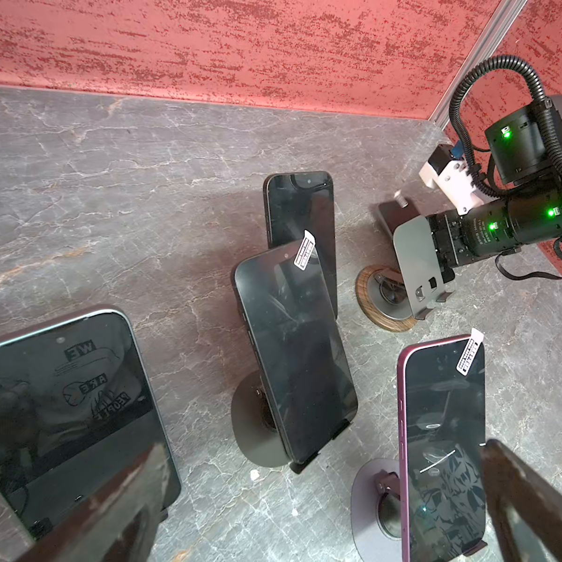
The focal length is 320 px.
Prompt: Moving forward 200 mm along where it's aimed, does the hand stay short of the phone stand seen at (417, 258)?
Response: yes

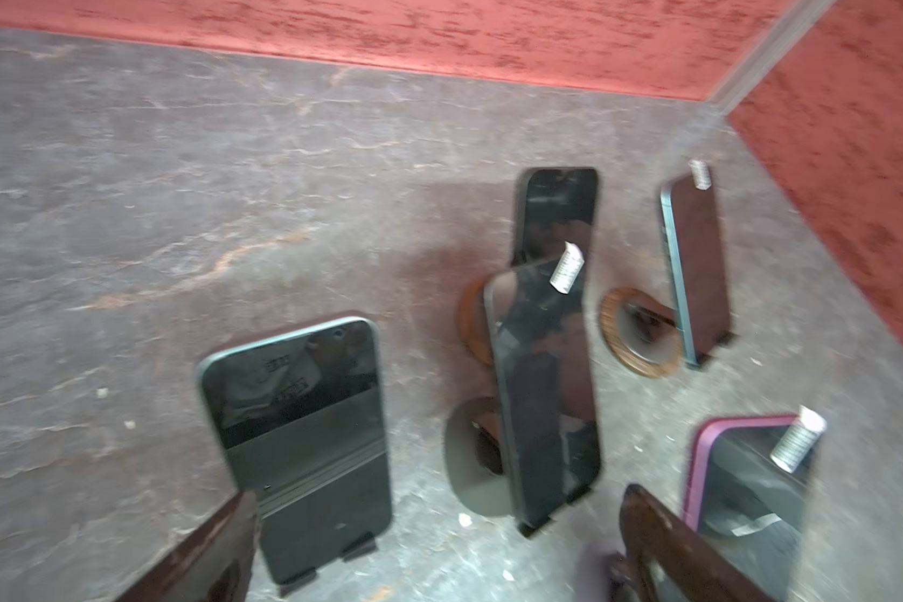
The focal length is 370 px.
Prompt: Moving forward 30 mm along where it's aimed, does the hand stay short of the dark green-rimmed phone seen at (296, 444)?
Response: yes

